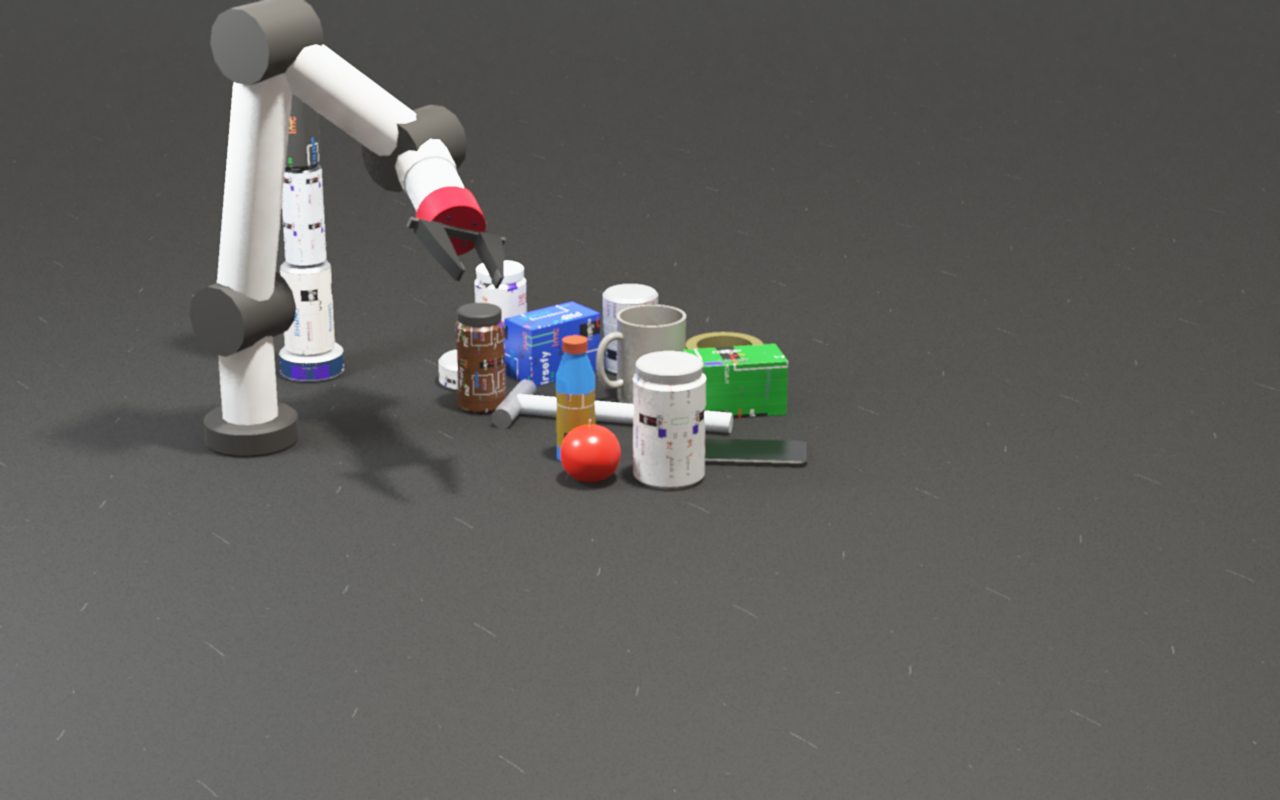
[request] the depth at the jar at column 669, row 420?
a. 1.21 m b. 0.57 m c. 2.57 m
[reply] c
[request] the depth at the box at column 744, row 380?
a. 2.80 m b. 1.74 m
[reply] a
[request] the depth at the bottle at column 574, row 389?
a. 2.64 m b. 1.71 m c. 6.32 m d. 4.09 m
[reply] a
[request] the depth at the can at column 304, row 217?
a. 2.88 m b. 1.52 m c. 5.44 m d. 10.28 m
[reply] a
